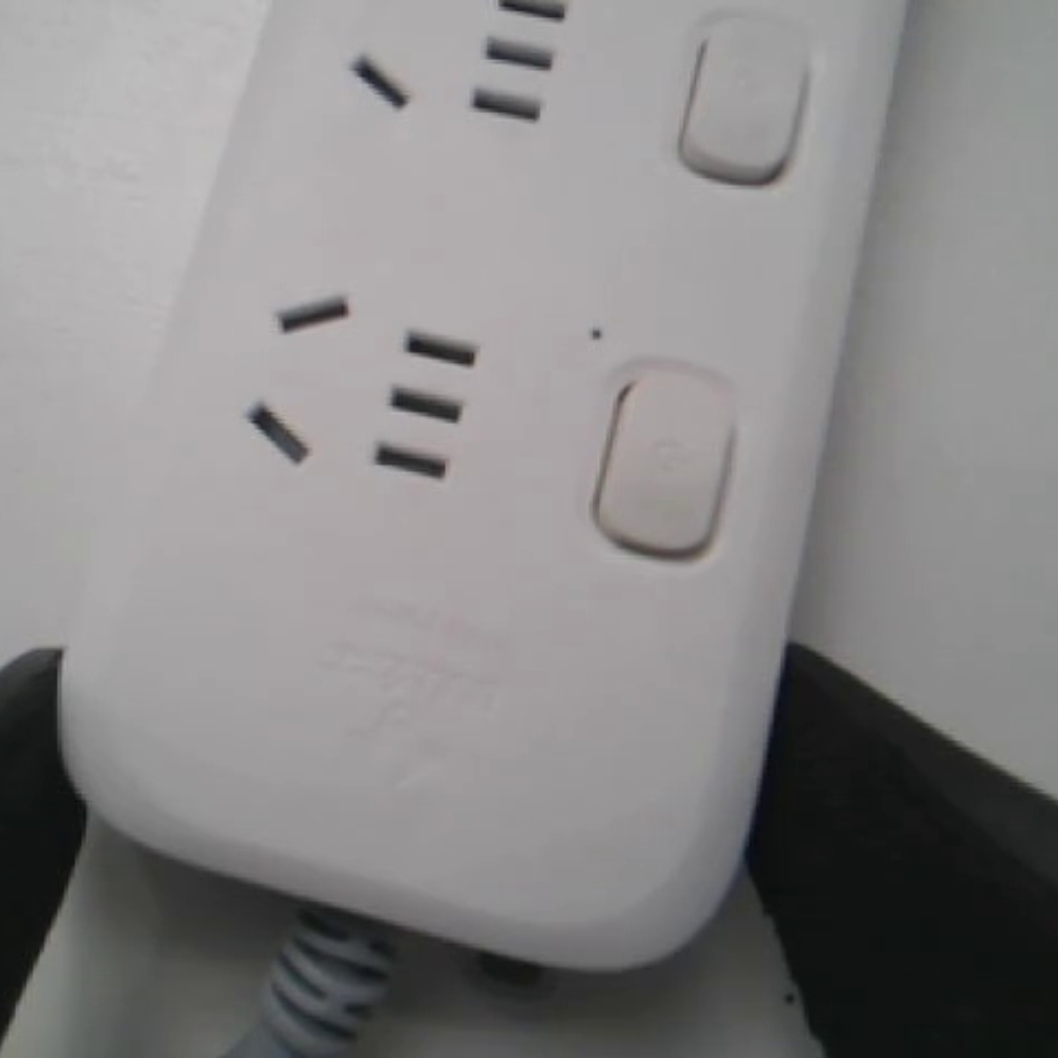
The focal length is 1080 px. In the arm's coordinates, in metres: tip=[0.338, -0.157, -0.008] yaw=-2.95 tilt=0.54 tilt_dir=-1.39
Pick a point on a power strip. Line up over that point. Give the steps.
Power strip: pixel (477, 554)
Spot straight below the gripper: (420, 769)
Gap right in the image: about 0.005 m
Gap up in the image: about 0.022 m
Image right, in the arm's axes = (cos(yaw), sin(yaw)) = (cos(-2.95), sin(-2.95)) = (-0.982, -0.190)
Image up, in the arm's axes = (-sin(yaw), cos(yaw)) = (0.190, -0.982)
Move = gap right * image right + gap up * image up = 0.005 * (-0.982, -0.190) + 0.022 * (0.190, -0.982) = (-0.001, -0.023) m
New position = tip + move = (0.338, -0.157) + (-0.001, -0.023) = (0.337, -0.180) m
Distance to move = sqrt((-0.001)^2 + (-0.023)^2) = 0.023 m
Lined up before moving (within 0.02 m)? 0.023 >= 0.02, so no
